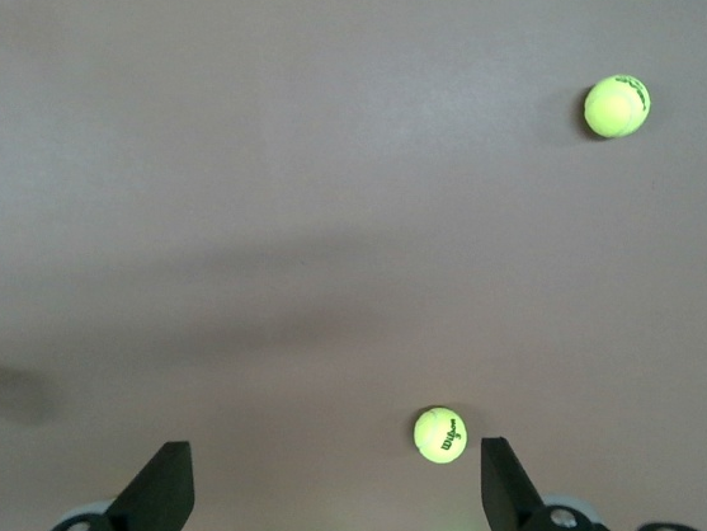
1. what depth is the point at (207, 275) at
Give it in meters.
0.639 meters
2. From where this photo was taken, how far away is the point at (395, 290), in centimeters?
63.0 centimeters
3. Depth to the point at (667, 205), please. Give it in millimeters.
588 millimeters
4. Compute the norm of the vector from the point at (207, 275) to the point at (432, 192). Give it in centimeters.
30.5 centimeters
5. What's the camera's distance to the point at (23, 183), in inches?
24.6 inches
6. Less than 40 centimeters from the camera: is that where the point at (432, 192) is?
no
